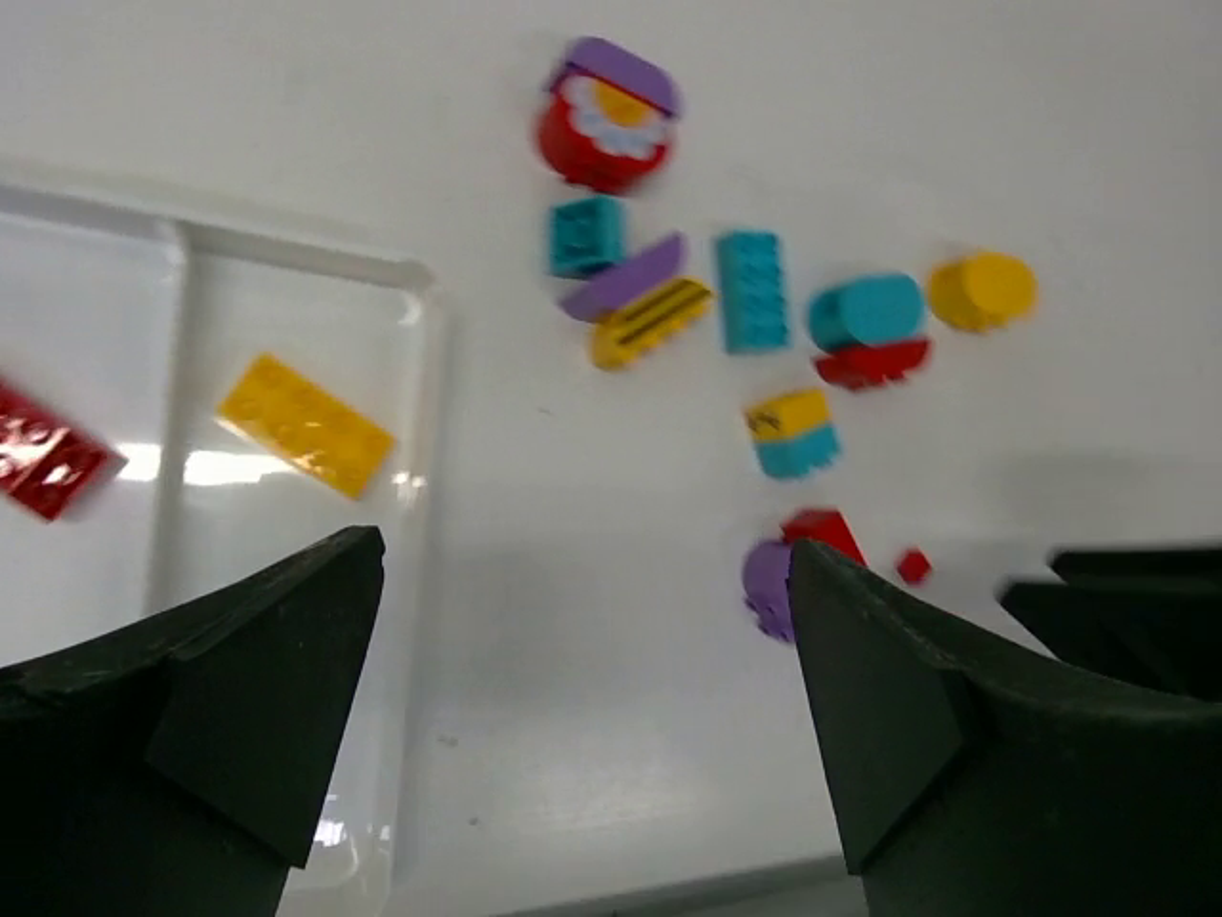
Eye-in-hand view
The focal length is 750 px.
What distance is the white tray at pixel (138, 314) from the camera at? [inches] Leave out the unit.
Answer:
11.7
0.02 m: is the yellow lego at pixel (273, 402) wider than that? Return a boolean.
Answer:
True
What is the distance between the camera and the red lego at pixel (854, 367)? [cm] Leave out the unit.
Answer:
41.4
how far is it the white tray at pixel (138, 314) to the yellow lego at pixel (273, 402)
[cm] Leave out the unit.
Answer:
6.4
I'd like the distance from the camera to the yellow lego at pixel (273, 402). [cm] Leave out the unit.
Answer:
29.8
